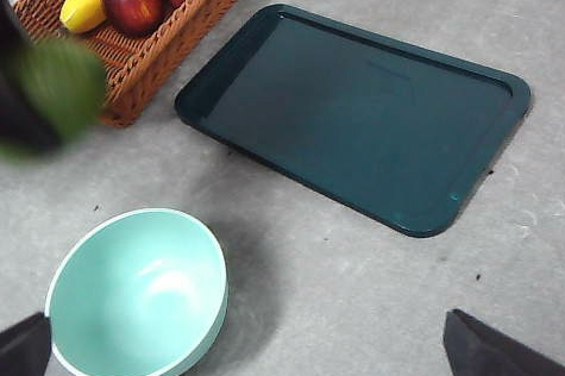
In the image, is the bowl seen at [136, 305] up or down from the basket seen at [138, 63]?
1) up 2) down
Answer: 2
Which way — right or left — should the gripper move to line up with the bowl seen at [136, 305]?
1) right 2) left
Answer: 2
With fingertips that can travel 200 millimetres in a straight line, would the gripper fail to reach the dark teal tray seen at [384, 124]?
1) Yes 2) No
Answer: 1
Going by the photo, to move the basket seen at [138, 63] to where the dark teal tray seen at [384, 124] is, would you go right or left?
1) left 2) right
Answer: 2
